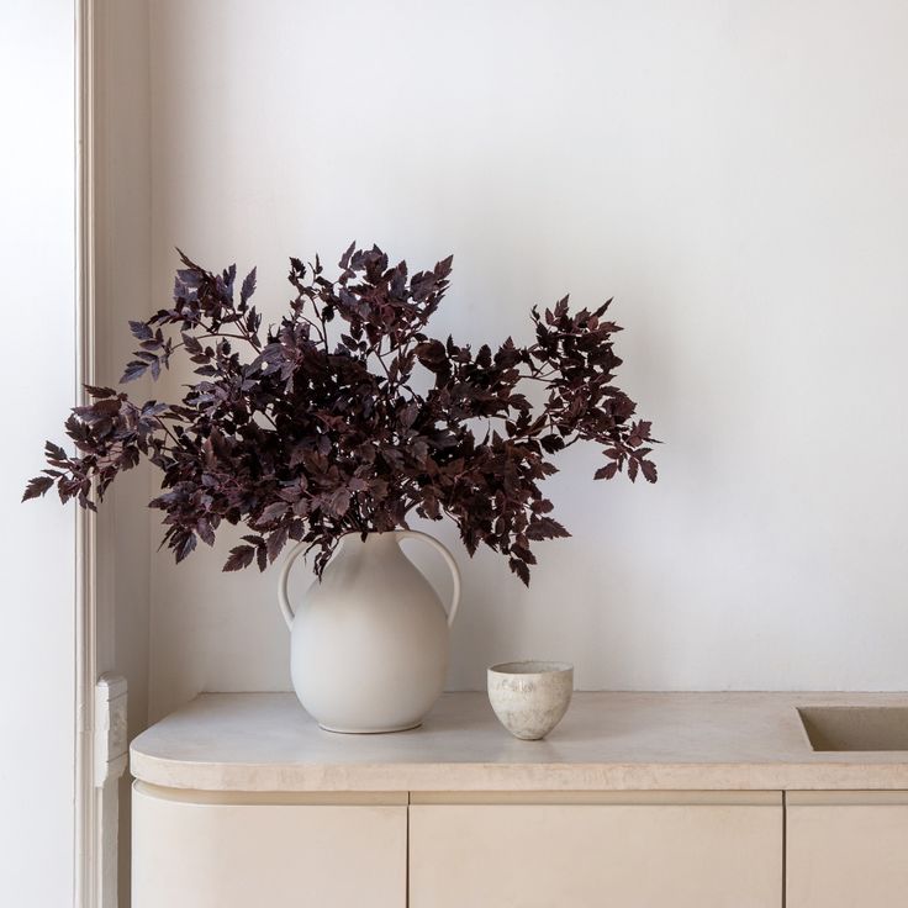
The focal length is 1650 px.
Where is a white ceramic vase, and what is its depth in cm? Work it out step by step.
Location: (370, 634)
Opposite edges: (360, 733), (380, 533)
Apparent size = sqrt((380 - 360)^2 + (733 - 533)^2) = 201 px
Actual size ≈ 26.0 cm
Depth = focal length * actual size / apparent size = 1650 * 26.0 / 201 = 213.4 cm
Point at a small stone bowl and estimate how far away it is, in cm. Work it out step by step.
Location: (531, 696)
Opposite edges: (491, 703), (573, 686)
Apparent size = sqrt((573 - 491)^2 + (703 - 686)^2) = 84 px
Actual size ≈ 10.5 cm
Depth = focal length * actual size / apparent size = 1650 * 10.5 / 84 = 206.2 cm
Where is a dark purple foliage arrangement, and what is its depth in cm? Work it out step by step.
Location: (349, 413)
Opposite edges: (68, 418), (645, 423)
Apparent size = sqrt((645 - 68)^2 + (423 - 418)^2) = 577 px
Actual size ≈ 73.6 cm
Depth = focal length * actual size / apparent size = 1650 * 73.6 / 577 = 210.5 cm
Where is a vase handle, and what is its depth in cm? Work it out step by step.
Location: (447, 561)
Opposite edges: (417, 529), (459, 603)
Apparent size = sqrt((459 - 417)^2 + (603 - 529)^2) = 85 px
Actual size ≈ 11.5 cm
Depth = focal length * actual size / apparent size = 1650 * 11.5 / 85 = 223.2 cm
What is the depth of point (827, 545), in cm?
242.9
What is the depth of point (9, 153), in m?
2.18
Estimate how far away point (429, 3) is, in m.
2.45
